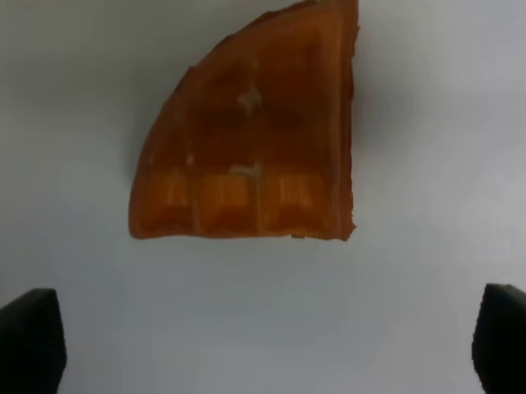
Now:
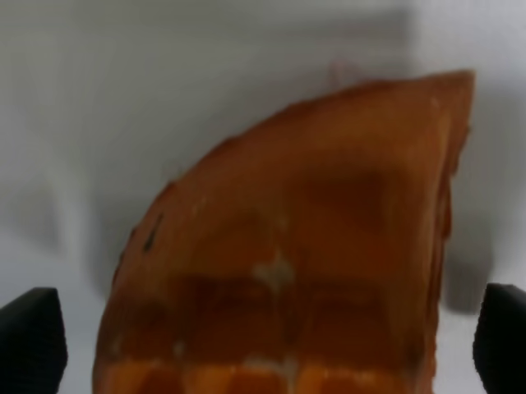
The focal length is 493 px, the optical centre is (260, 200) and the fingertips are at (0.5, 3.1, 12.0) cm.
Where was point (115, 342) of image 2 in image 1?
[151, 156]
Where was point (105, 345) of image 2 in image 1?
[145, 159]
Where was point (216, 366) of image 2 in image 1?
[212, 173]
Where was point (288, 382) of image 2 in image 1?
[256, 182]
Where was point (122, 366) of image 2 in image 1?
[154, 174]
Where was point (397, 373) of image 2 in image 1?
[321, 170]
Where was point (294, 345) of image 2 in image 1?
[260, 152]
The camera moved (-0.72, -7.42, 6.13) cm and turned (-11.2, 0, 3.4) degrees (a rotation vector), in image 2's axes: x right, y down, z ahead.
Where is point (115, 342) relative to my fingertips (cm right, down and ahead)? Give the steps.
Same point in image 1: (151, 156)
Lens distortion: small
Without the rotation = (151, 156) rotated by (11.2, 0, -3.4) degrees = (142, 63)
Shift in y = 63 − 342 = -279 px
Pixels from centre = 63 − 200 = -137 px
Depth = (focal length × move down − pixels from centre × move ahead) / shift = (493 × (-7.42) − (-137) × 6.13) / (-279) = (-3658.06 − (-839.81)) / (-279) = -2818.25 / (-279) = 10.1 cm
Right of the camera = (x − centre x) × depth / focal length = (115 − 260) × 10.1 / 493 = -3.0 cm
Down from the camera = (y − centre y) × depth / focal length = (342 − 200) × 10.1 / 493 = 2.9 cm
Offset = (right, down, depth) − fingertips = (-3.0, 2.9, 10.1) − (0.5, 3.1, 12.0) = (-3.5, -0.2, -1.9) cm
Between the fingers? maybe
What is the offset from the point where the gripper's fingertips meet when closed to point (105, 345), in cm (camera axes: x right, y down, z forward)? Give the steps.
Same point in image 1: (145, 159)
Lens distortion: small
Without the rotation = (145, 159) rotated by (11.2, 0, -3.4) degrees = (136, 66)
Shift in y = 66 − 345 = -279 px
Pixels from centre = 66 − 200 = -134 px
Depth = (focal length × move down − pixels from centre × move ahead) / shift = (493 × (-7.42) − (-134) × 6.13) / (-279) = (-3658.06 − (-821.42)) / (-279) = -2836.64 / (-279) = 10.2 cm
Right of the camera = (x − centre x) × depth / focal length = (105 − 260) × 10.2 / 493 = -3.2 cm
Down from the camera = (y − centre y) × depth / focal length = (345 − 200) × 10.2 / 493 = 3.0 cm
Offset = (right, down, depth) − fingertips = (-3.2, 3.0, 10.2) − (0.5, 3.1, 12.0) = (-3.7, -0.1, -1.8) cm
Between the fingers? maybe
